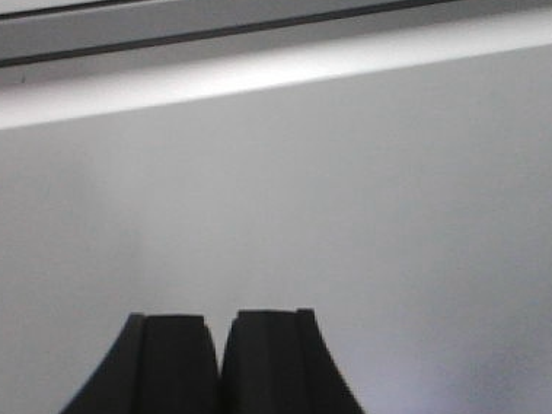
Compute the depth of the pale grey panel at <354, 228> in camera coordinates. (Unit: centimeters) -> 35.7 centimeters.
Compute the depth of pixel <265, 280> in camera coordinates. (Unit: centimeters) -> 36.6 centimeters.
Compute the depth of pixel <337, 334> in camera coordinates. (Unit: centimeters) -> 40.6 centimeters.
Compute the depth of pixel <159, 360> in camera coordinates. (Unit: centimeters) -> 9.9 centimeters.
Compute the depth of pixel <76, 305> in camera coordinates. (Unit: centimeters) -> 34.9 centimeters.
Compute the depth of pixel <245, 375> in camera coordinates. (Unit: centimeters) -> 9.7 centimeters.
